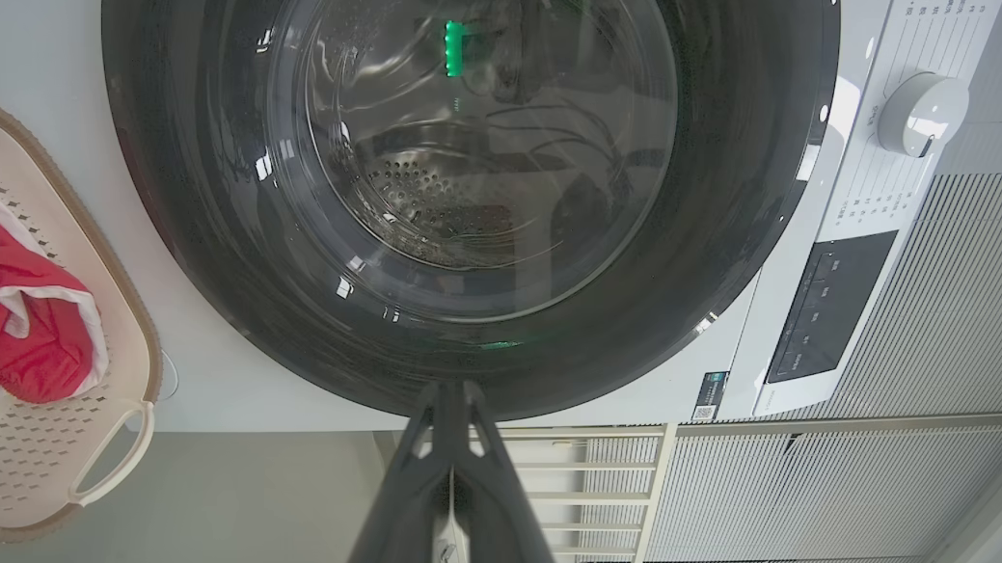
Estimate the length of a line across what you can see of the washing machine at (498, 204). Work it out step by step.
Real size ≈ 61.2 cm
Endpoints: (144, 204), (918, 204)
Apparent size = 918 - 144 = 774 px
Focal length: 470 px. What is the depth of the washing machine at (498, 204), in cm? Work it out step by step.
Depth = focal length × real size / apparent size = 470 × 61.2 / 774 = 37.2 cm
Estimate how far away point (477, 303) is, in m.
0.424
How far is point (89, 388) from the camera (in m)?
0.413
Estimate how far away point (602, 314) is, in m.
0.391
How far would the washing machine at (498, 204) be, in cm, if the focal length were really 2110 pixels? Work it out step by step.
Depth = focal length × real size / apparent size = 2110 × 61.2 / 774 = 166.8 cm
